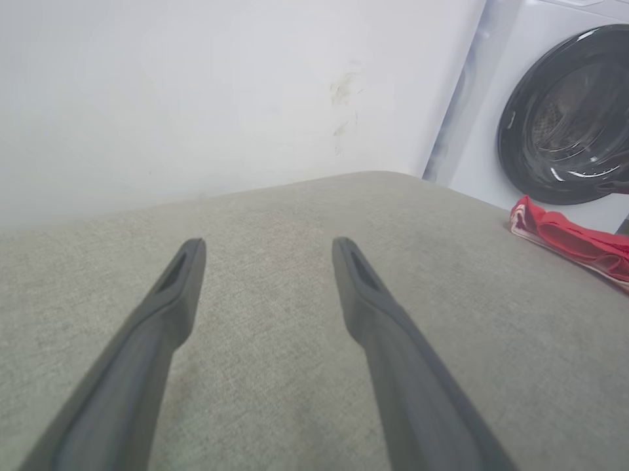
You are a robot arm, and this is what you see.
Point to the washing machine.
(584,112)
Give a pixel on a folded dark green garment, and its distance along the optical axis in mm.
Not in view
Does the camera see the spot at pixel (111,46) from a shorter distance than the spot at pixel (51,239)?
No
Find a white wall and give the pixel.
(125,99)
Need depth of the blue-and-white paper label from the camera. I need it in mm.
Not found
